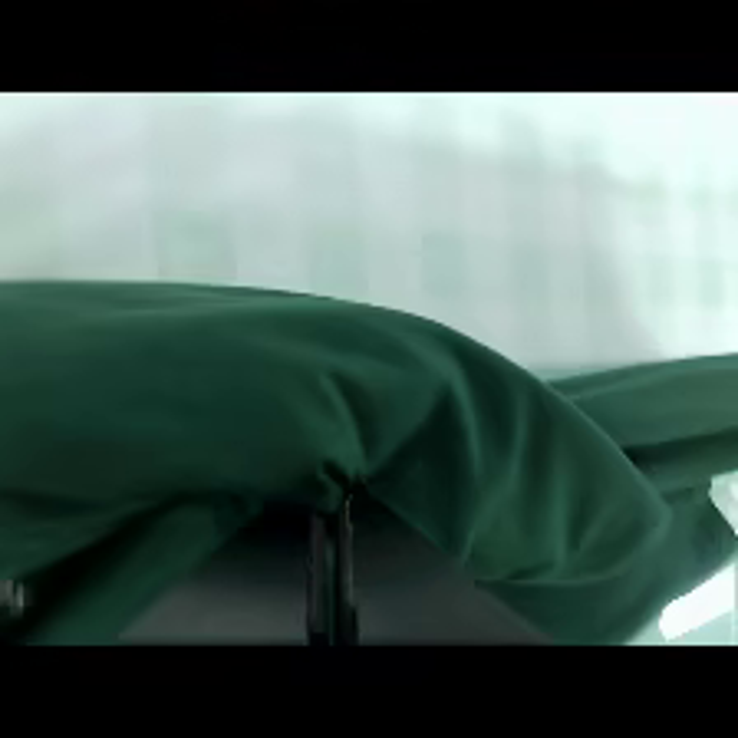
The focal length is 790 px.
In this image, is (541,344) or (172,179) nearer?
(172,179)

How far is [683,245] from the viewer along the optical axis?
0.604 meters

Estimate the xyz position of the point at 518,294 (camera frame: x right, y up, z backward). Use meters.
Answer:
(0.105, 0.052, -0.475)

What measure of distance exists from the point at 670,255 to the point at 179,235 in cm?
40.6

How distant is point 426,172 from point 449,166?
0.066 ft

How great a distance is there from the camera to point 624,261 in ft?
1.808

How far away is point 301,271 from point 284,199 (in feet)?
0.114

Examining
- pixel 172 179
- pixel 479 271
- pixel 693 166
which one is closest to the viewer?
pixel 172 179

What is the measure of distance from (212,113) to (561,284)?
255mm

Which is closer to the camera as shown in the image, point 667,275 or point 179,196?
point 179,196

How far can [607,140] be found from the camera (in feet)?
1.806

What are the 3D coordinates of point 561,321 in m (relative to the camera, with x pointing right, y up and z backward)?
(0.138, 0.038, -0.500)

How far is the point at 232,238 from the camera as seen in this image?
353 mm

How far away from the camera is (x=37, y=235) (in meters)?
0.299

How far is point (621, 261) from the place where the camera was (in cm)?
54.8

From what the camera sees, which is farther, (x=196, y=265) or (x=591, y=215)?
(x=591, y=215)

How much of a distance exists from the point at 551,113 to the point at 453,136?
0.332ft

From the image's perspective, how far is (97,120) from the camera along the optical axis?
31.8 cm

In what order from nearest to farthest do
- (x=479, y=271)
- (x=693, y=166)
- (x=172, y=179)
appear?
(x=172, y=179) → (x=479, y=271) → (x=693, y=166)

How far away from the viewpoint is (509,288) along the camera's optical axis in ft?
1.542

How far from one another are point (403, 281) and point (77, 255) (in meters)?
0.173

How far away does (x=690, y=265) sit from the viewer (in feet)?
1.996

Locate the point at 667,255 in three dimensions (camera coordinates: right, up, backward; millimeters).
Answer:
(240, 94, -587)
